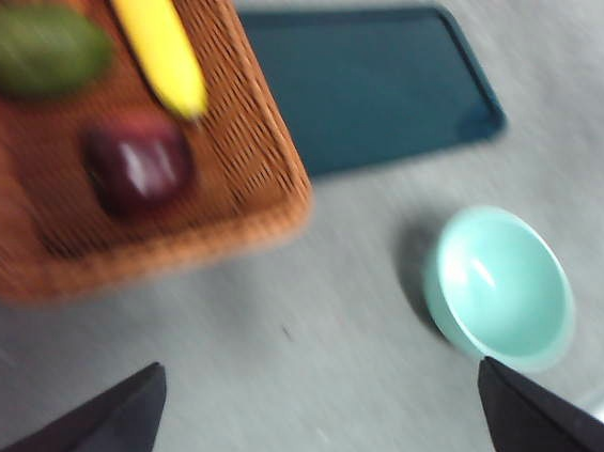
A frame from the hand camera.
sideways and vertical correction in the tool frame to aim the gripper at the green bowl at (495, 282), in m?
right 0.148 m and down 0.099 m
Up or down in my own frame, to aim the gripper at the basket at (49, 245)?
down
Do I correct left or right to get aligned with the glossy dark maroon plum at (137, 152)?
left
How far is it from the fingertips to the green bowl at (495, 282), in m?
about 0.336 m
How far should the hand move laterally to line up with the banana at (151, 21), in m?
left 0.119 m
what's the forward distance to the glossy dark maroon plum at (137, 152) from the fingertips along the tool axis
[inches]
about 7.2 in
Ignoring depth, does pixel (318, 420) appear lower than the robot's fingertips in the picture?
yes
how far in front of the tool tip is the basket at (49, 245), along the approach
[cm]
about 18.1 cm
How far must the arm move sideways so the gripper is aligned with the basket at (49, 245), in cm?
left 17.2 cm
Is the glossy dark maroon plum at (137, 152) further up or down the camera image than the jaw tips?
up
